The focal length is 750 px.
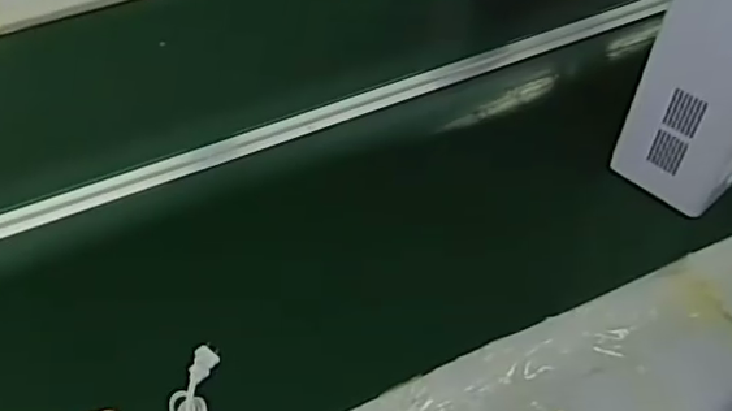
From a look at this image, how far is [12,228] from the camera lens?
96.6cm

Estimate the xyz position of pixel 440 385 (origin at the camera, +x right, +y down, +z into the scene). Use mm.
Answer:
(78, 192, 812)

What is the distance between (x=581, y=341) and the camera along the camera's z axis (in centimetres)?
86.1

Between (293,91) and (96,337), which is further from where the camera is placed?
(293,91)

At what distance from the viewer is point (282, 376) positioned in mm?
882

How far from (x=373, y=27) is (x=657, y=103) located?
631 mm

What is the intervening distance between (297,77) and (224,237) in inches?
21.63

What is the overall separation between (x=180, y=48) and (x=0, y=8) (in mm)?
384

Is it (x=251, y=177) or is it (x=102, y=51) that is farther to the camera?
(x=102, y=51)

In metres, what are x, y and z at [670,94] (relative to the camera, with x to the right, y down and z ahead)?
(0.369, -0.136, 0.933)

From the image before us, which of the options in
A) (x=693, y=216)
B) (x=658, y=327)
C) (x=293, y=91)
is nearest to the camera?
(x=658, y=327)

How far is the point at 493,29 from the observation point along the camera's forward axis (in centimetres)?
130.2

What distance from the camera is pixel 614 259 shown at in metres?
1.057

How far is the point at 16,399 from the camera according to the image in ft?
2.902

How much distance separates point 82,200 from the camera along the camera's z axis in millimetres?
1004

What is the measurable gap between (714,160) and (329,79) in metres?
0.744

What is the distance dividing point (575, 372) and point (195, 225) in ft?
1.724

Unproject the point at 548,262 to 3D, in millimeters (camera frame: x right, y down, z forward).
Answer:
(258, 80, 1086)

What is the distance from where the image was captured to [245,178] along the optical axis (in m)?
1.047

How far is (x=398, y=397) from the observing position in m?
0.800

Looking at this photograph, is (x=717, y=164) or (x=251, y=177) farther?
(x=251, y=177)

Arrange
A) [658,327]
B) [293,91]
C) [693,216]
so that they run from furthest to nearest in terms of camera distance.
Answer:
1. [293,91]
2. [693,216]
3. [658,327]

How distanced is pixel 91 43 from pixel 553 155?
1.013 meters
